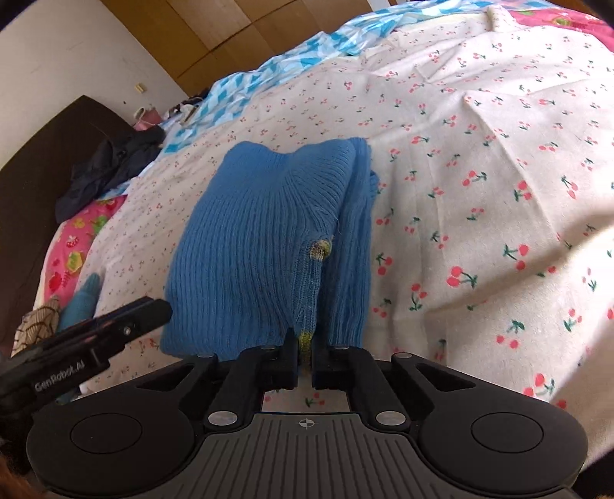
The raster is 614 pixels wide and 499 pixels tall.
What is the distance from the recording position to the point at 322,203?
187 millimetres

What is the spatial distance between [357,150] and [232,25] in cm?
227.6

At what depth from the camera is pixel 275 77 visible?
624mm

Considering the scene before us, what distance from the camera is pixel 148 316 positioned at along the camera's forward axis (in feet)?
0.55

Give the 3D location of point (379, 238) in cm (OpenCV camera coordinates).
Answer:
(5.5, -2.0, 21.3)

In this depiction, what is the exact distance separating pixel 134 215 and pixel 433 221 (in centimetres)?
66.7

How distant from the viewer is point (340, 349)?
10.1cm

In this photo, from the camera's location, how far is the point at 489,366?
4.16 inches

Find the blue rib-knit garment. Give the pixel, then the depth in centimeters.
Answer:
(269, 246), 17.8 centimeters

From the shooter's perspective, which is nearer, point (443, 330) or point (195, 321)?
point (443, 330)

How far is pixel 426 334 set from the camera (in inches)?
5.95

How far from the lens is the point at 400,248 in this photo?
0.20 meters

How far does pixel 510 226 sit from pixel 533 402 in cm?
11.8

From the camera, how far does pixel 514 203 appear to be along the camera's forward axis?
0.455 feet

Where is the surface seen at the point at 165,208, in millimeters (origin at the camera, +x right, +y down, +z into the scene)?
(-277, -111, 506)

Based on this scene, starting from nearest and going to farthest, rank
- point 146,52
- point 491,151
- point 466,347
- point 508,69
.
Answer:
point 466,347 < point 491,151 < point 508,69 < point 146,52

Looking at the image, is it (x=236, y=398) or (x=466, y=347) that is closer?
(x=236, y=398)

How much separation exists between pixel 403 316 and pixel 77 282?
80.0cm
